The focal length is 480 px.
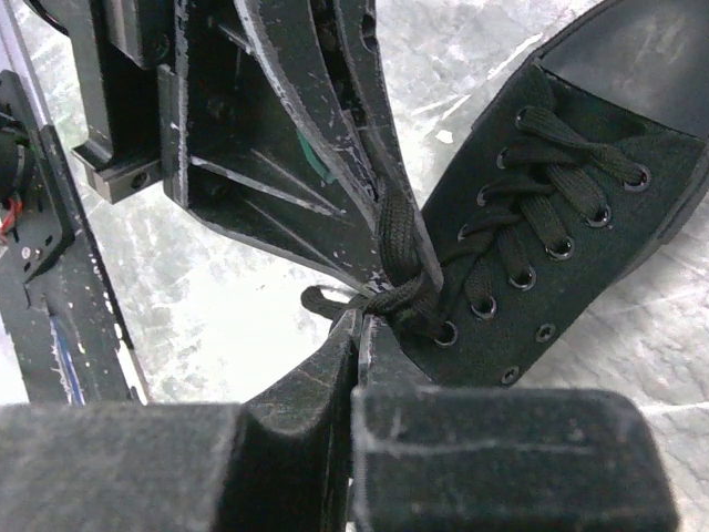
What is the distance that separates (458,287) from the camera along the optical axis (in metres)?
0.173

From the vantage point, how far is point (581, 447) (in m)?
0.031

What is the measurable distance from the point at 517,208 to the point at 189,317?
22.8cm

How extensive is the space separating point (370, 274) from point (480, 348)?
0.164ft

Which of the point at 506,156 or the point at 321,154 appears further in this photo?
the point at 506,156

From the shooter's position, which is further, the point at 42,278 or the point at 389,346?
the point at 42,278

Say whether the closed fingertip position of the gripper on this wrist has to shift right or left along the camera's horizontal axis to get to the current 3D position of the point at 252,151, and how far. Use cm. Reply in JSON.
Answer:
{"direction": "left", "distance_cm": 3.4}

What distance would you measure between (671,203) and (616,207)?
17mm

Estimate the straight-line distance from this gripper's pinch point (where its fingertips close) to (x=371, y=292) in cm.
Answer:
1.0

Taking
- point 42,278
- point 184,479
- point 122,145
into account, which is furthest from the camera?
point 42,278

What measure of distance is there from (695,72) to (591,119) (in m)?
0.034

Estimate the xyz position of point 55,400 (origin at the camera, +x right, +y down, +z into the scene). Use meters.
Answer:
(-0.228, 0.103, 0.380)

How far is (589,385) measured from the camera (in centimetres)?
19.3

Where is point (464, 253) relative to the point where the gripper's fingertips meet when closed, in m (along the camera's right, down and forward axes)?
(0.037, -0.023, 0.025)

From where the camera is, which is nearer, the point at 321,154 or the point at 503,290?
the point at 321,154

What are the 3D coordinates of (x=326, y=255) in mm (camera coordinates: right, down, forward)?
(-9, -3, 152)

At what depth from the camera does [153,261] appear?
1.123 ft

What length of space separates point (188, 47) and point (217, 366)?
225mm

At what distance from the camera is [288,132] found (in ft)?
0.440

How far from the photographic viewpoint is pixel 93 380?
363mm

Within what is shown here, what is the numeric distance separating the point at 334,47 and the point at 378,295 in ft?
0.231

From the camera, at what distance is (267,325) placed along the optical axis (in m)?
0.285

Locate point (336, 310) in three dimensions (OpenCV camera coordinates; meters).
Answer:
(-0.007, 0.019, 0.200)

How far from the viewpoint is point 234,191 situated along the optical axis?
0.512 ft

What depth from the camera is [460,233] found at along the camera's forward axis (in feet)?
0.584

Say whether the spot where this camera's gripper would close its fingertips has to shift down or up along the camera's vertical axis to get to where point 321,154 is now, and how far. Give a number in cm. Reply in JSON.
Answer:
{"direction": "up", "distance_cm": 4.5}

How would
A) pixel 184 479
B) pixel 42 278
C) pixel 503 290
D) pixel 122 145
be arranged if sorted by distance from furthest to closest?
pixel 42 278 > pixel 503 290 > pixel 122 145 > pixel 184 479
